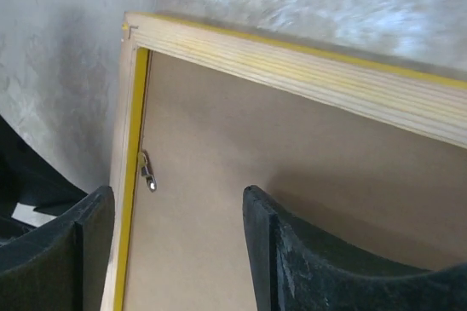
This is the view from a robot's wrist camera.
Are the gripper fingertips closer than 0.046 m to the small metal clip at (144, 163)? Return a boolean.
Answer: False
